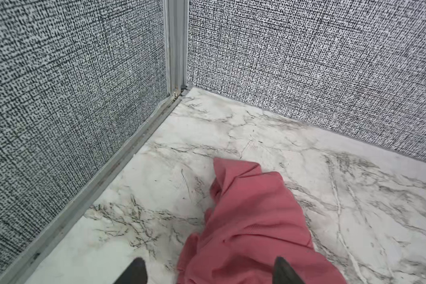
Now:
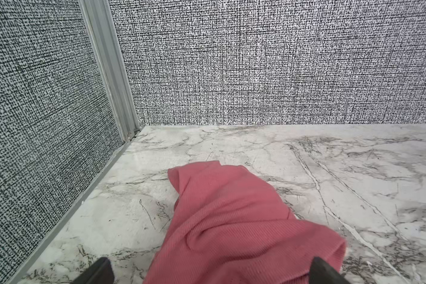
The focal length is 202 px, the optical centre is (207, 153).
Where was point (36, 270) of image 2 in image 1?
[99, 205]
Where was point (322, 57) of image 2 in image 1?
[400, 76]
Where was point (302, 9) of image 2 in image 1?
[403, 16]
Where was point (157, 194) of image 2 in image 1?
[196, 169]
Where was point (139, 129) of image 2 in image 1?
[185, 86]
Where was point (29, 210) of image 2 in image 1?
[91, 147]
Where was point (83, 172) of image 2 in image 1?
[133, 119]
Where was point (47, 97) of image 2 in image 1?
[117, 47]
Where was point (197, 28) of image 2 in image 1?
[277, 1]
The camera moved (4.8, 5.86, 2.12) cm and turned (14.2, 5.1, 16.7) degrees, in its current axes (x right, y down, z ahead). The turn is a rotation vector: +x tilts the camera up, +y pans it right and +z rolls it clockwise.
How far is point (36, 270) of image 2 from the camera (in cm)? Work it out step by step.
In image 1: (99, 205)
Lens distortion: small, but non-square pixels can throw off triangulation
Depth ≈ 22.1 cm
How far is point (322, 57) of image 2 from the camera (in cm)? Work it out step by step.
In image 1: (400, 76)
Lens distortion: small, but non-square pixels can throw off triangulation
Depth ≈ 42.9 cm
